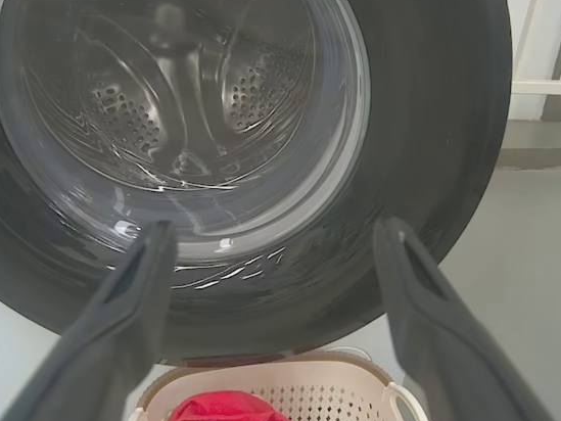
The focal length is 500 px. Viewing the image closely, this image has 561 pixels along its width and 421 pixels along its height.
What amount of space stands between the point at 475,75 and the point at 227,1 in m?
0.222

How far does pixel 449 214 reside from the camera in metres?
0.477

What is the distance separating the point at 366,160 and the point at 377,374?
0.273m

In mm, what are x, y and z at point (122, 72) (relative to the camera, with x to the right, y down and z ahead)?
(-142, -125, 442)

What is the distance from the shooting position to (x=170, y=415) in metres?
0.532

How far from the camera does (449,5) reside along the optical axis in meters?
0.393

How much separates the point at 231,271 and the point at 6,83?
0.267m

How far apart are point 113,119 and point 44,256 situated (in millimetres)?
139

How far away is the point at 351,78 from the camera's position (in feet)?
1.517

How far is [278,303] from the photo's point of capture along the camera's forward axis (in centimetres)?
50.9

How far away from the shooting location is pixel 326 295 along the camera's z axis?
1.671ft

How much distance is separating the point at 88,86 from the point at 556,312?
957mm

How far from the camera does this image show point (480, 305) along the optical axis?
974 mm

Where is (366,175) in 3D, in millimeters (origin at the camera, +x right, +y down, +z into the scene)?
(86, -35, 497)

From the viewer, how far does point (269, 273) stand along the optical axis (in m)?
0.511

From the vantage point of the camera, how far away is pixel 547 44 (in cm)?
140.5

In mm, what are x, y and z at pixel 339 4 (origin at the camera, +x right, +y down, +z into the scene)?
(52, -178, 423)

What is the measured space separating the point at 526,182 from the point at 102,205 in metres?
1.377
